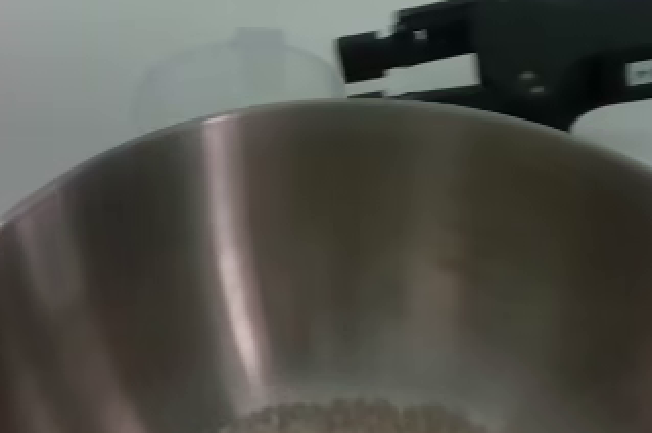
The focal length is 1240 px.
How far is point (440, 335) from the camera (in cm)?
39.6
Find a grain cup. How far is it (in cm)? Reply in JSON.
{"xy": [234, 78], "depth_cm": 56.5}
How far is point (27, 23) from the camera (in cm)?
61.4
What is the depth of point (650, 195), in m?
0.360
